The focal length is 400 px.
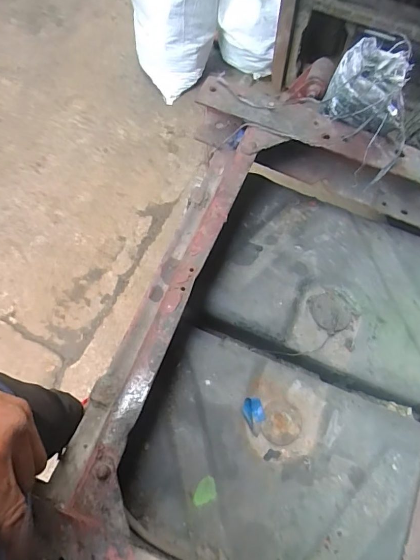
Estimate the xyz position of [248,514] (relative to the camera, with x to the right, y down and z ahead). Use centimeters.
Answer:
(6.3, 38.1, 65.6)

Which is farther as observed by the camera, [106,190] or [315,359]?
[106,190]

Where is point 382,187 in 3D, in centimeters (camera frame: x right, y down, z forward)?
(36.6, -19.7, 85.4)

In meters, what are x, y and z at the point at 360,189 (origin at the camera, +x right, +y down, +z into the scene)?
(0.311, -0.186, 0.829)

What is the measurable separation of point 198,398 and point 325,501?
265mm

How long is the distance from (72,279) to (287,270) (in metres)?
0.812

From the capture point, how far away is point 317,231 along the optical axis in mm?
863

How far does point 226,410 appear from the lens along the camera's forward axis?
0.692 meters

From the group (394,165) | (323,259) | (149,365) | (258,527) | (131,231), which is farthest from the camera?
(131,231)

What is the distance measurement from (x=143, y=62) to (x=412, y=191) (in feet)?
4.275

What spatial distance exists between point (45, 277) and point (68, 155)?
0.494 metres

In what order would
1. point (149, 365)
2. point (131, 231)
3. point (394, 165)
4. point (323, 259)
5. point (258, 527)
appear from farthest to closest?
point (131, 231) → point (323, 259) → point (394, 165) → point (258, 527) → point (149, 365)

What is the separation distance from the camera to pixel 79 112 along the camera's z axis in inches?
62.79

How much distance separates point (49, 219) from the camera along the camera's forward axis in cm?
143.6

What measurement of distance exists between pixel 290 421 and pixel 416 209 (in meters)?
0.506

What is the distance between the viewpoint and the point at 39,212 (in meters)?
1.444

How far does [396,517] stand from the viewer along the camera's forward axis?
65.7 centimetres

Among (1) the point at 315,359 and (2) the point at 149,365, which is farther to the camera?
(1) the point at 315,359

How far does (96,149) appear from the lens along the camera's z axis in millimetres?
1539

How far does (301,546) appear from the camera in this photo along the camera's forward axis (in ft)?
2.118

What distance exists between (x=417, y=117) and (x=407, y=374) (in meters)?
0.736

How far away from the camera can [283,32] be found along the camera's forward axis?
151.8cm

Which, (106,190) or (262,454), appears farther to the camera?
(106,190)
